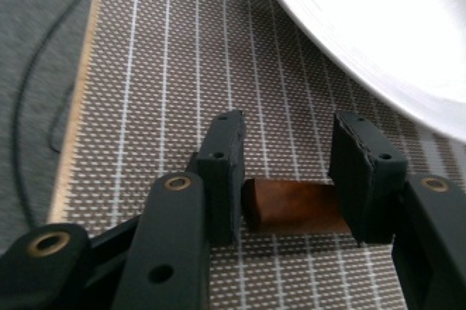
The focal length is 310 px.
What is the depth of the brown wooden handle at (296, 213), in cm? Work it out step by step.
Actual size ≈ 1.5 cm
Edges: (296, 181), (296, 233)
Size in the image = 233 - 181 = 52 px
Depth = focal length * actual size / size in the image = 310 * 1.5 / 52 = 8.9 cm
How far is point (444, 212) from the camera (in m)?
0.064
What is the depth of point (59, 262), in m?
0.052
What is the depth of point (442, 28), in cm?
20.2
